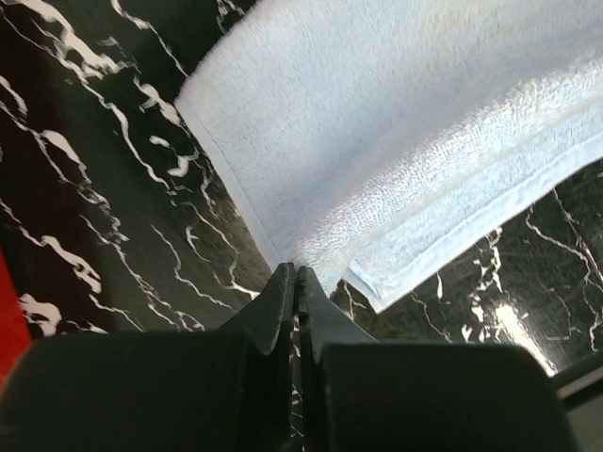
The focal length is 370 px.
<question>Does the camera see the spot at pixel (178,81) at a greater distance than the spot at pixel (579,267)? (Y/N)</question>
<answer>N</answer>
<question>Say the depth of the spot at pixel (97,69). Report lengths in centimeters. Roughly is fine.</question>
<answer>Approximately 22 cm</answer>
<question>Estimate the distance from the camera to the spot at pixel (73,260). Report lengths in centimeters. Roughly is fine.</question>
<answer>Approximately 26 cm</answer>
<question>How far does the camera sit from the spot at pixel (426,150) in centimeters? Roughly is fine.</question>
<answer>Approximately 16 cm</answer>
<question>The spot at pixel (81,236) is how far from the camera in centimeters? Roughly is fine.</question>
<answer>Approximately 26 cm</answer>
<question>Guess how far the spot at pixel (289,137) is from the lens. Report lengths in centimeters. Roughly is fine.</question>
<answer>Approximately 23 cm</answer>
